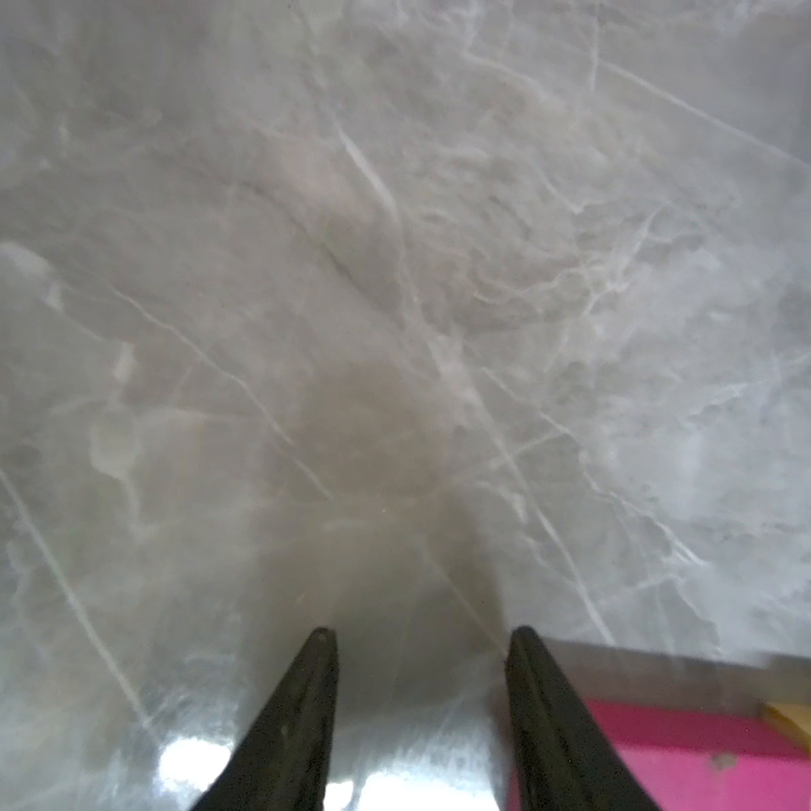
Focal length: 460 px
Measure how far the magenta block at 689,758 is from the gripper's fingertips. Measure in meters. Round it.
0.06 m
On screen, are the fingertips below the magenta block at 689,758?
no
